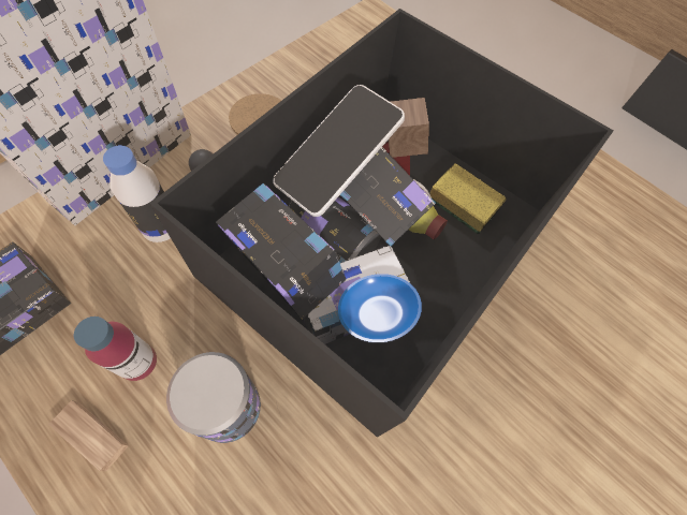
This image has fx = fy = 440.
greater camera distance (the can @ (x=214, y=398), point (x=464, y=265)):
Point (x=464, y=265)
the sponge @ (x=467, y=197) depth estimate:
607 mm
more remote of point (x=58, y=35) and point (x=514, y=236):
Point (x=514, y=236)
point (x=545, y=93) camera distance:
513 mm
